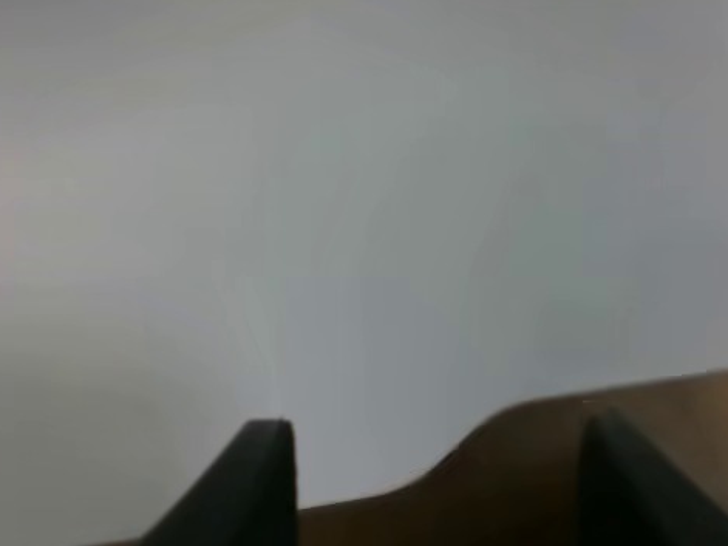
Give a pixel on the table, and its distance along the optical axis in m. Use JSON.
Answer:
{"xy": [381, 192], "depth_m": 0.342}

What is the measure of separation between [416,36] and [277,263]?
0.11 meters

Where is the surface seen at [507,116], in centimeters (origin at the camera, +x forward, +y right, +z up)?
(35.4, 5.5, 6.0)

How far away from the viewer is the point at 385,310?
1.081 feet

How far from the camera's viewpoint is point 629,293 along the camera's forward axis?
13.32 inches

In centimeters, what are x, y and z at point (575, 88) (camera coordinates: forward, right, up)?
(36.0, 8.2, 7.1)

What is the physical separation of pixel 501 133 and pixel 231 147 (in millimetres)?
101

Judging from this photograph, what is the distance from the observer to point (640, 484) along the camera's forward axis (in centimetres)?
11.2

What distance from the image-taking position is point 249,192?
338mm

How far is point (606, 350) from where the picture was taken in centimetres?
33.2

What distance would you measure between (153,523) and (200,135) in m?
0.26

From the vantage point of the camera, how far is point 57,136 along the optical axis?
0.34m

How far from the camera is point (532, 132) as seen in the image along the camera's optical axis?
353 mm

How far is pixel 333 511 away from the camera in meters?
0.32

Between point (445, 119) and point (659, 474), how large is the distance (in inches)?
10.06
